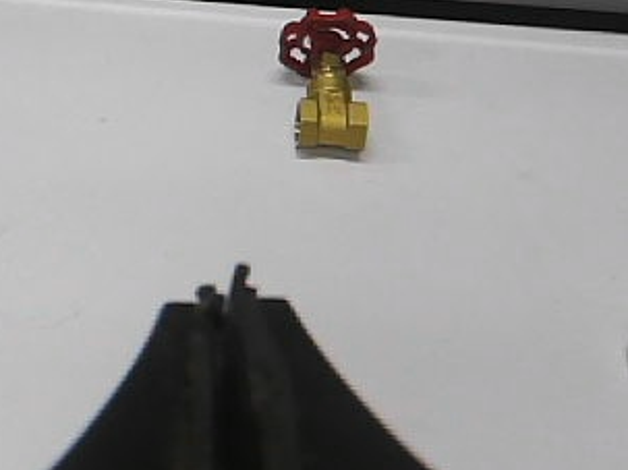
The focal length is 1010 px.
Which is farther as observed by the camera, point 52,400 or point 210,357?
point 52,400

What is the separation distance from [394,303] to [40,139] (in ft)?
0.621

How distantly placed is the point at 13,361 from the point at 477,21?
356 millimetres

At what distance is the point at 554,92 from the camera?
1.879 ft

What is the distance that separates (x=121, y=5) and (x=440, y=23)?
7.48 inches

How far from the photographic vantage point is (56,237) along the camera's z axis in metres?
0.447

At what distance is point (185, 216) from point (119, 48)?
13.4 centimetres

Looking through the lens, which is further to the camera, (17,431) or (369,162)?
(369,162)

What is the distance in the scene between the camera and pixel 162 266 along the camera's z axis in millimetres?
444

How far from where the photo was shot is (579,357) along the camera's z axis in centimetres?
44.4

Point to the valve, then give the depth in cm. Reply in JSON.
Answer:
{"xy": [332, 81], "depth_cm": 51.5}

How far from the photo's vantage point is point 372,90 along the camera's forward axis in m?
0.553

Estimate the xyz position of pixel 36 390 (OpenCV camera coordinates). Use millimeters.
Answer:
(-107, 60, 391)

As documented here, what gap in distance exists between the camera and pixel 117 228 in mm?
456

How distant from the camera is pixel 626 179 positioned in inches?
20.82

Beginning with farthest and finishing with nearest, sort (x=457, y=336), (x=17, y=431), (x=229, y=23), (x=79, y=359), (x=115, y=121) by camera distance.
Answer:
(x=229, y=23), (x=115, y=121), (x=457, y=336), (x=79, y=359), (x=17, y=431)

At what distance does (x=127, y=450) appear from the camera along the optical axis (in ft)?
0.287

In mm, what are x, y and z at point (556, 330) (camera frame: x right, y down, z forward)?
(102, 40, 452)
